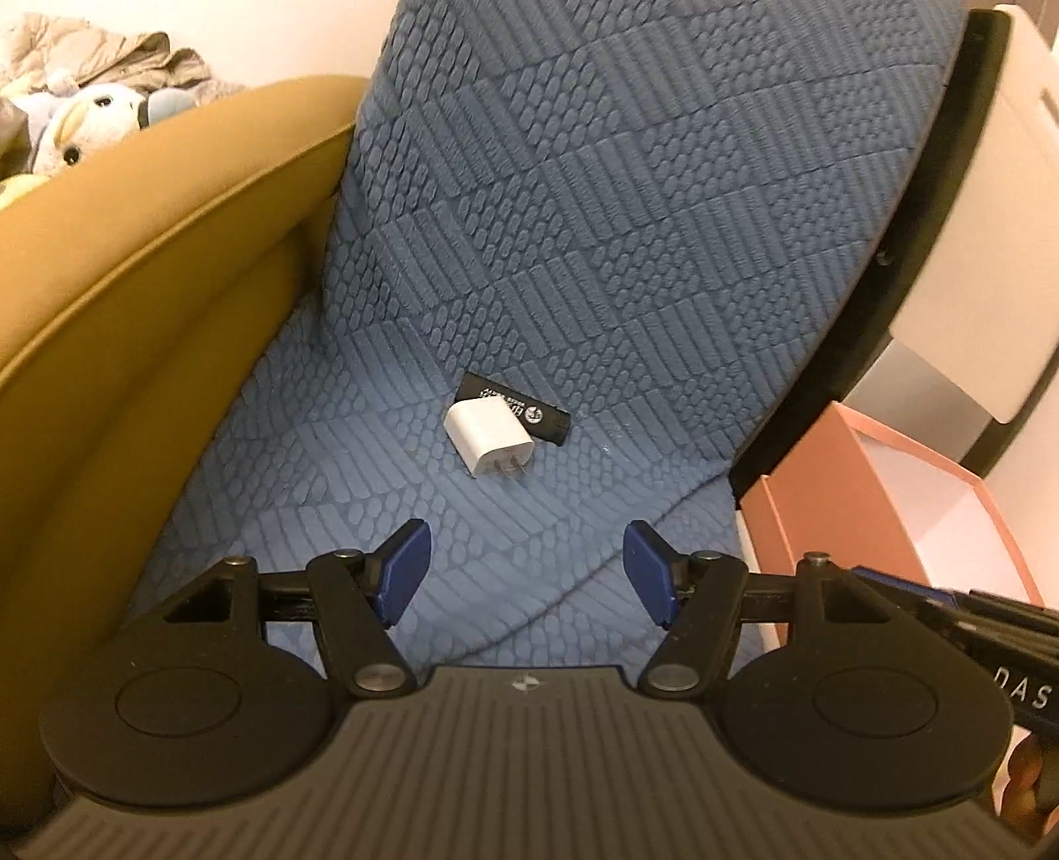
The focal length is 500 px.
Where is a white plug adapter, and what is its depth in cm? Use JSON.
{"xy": [483, 428], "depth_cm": 31.7}
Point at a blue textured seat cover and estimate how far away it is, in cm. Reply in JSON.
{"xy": [619, 210], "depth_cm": 29.4}
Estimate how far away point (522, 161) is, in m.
0.277
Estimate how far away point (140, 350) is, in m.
0.149
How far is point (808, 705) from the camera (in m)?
0.049
